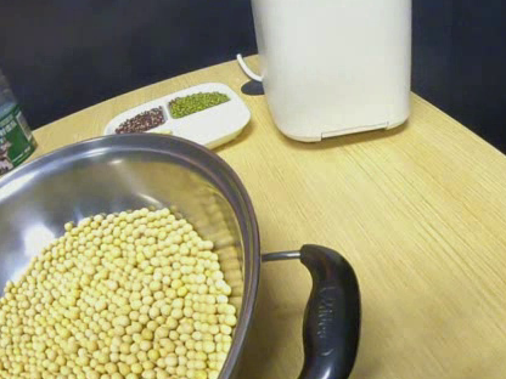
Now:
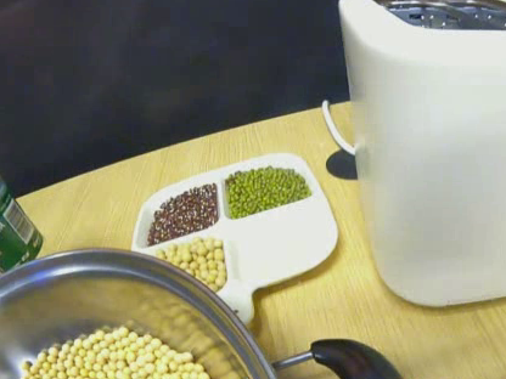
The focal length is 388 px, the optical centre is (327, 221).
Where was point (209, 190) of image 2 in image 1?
[156, 110]
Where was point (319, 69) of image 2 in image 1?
[235, 35]
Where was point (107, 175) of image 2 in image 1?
[69, 120]
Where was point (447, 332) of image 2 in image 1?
[329, 162]
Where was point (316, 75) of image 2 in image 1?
[233, 40]
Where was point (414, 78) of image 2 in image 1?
[286, 1]
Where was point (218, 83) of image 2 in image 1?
[154, 48]
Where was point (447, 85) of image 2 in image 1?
[302, 3]
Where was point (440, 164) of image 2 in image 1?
[304, 43]
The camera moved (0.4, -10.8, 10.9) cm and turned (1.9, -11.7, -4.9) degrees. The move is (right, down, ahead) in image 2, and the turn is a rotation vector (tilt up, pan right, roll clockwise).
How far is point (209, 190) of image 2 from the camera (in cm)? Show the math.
In image 1: (156, 110)
Lens distortion: too large to triangulate
Estimated depth ≈ 30.9 cm
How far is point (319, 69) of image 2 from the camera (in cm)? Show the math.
In image 1: (235, 35)
Lens distortion: too large to triangulate
Estimated depth ≈ 46.4 cm
